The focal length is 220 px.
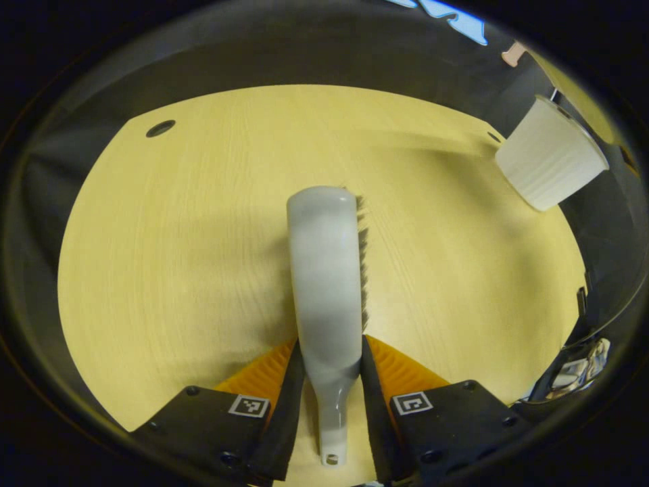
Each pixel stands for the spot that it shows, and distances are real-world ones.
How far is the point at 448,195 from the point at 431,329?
0.636ft

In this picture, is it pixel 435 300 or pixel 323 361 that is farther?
pixel 435 300

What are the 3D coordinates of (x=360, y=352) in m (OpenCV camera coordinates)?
(0.021, 0.073, 0.111)

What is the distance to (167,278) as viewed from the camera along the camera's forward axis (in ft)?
0.495

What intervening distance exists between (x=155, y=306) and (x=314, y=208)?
0.547 ft

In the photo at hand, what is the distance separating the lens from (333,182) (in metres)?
0.220

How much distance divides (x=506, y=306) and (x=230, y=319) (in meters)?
0.317

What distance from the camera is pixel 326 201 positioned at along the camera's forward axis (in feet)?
0.347

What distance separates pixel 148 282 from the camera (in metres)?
0.145

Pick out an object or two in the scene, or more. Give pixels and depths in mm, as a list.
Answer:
- wooden desktop (180,237): 167 mm
- small white broom (326,270): 105 mm

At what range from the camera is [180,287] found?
151mm

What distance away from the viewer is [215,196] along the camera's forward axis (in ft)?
0.620

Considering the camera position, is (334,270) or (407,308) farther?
(407,308)

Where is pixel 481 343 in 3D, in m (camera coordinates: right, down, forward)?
(0.176, 0.128, 0.171)

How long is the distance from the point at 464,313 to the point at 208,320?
0.245 meters

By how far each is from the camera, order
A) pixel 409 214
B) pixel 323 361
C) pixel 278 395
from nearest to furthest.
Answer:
1. pixel 278 395
2. pixel 323 361
3. pixel 409 214

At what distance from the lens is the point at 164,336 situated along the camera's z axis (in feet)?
0.425

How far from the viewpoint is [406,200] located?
228mm
